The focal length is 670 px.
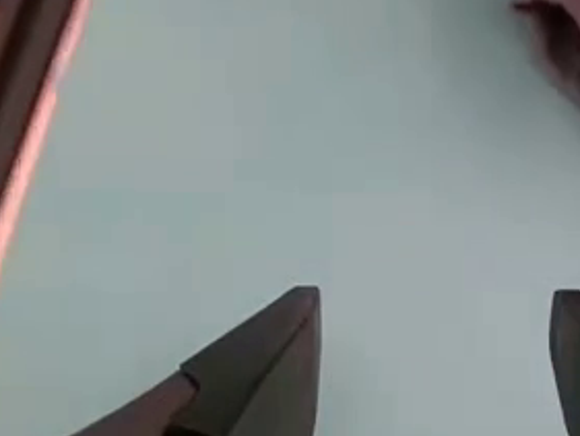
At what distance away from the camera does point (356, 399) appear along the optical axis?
17.0 cm

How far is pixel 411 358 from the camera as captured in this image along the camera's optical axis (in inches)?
6.81

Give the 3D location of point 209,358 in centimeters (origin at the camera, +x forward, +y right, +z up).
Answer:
(8.0, -0.9, -1.6)

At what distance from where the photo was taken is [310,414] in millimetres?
97

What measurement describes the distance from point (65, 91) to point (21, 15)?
29 millimetres

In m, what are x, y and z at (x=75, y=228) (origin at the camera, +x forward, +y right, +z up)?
(0.183, -0.055, -0.003)

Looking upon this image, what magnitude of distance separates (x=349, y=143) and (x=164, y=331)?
7.0 cm

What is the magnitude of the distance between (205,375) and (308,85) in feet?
0.43

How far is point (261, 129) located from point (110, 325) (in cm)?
6.5

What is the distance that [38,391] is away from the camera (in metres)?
0.17

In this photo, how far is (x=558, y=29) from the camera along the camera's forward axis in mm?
197

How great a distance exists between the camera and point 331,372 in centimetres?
17.2

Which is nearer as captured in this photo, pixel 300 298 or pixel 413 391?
pixel 300 298

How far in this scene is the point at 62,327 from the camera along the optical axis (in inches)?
6.95

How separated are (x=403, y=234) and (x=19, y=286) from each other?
0.10 meters

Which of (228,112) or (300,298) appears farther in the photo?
(228,112)

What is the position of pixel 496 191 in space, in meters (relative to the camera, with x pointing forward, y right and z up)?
(0.184, 0.059, 0.008)

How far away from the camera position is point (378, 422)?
0.17 metres

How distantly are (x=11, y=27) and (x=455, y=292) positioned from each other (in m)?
0.14

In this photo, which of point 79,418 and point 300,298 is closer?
point 300,298

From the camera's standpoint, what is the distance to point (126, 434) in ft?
0.21
